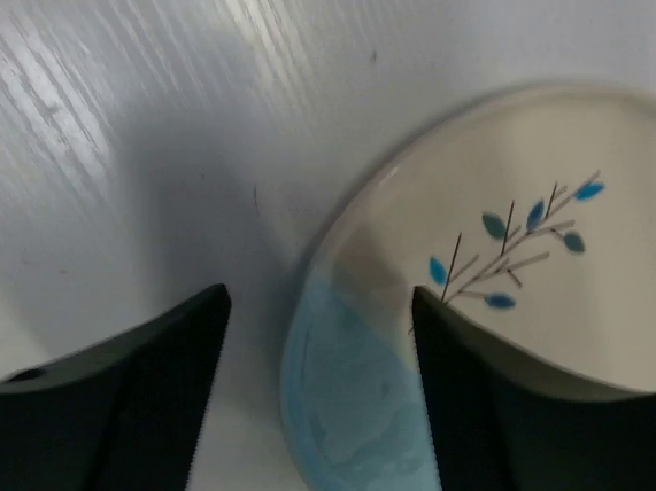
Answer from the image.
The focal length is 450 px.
Of the pair the spot at pixel [141, 4] and the spot at pixel [230, 296], the one farther out is the spot at pixel [230, 296].
A string stretched from the spot at pixel [433, 157] to the spot at pixel [614, 228] would measure 0.09 m.
The image puts the spot at pixel [433, 157] at a depth of 0.14 m.
